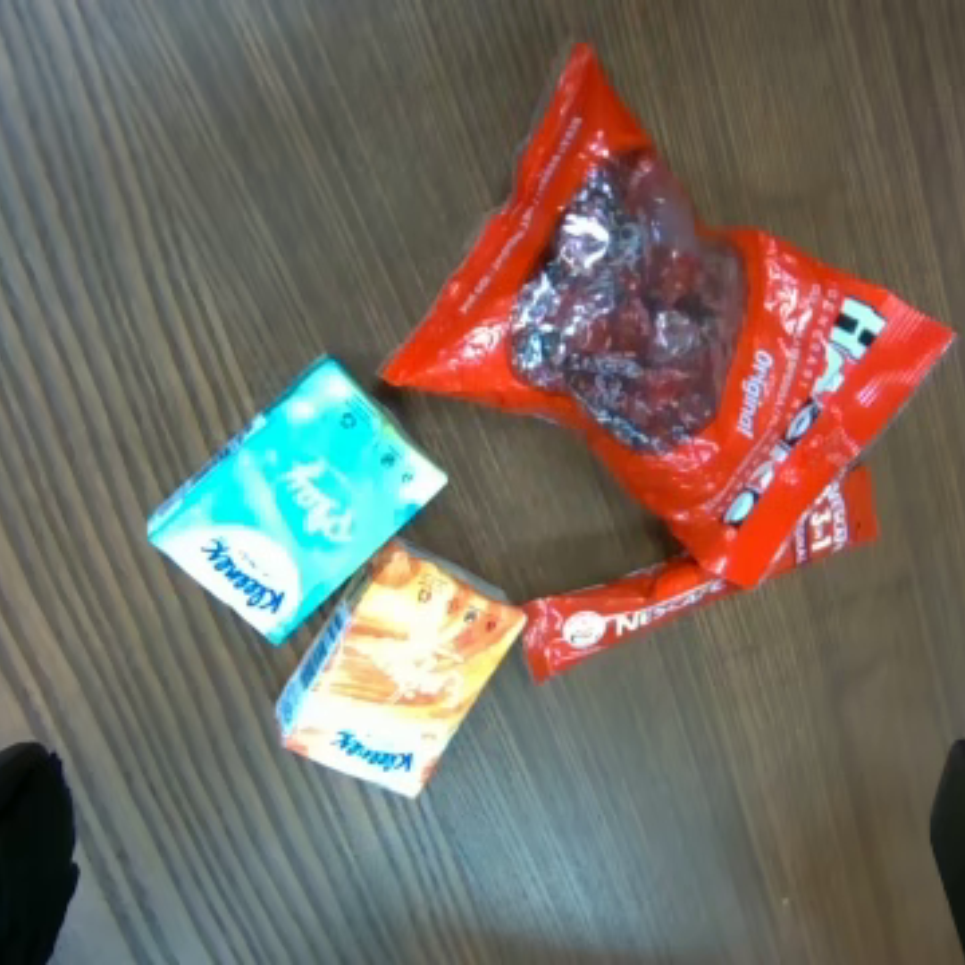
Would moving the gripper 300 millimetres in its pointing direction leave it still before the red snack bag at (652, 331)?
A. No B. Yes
A
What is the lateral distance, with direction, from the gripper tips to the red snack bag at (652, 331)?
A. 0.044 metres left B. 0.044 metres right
B
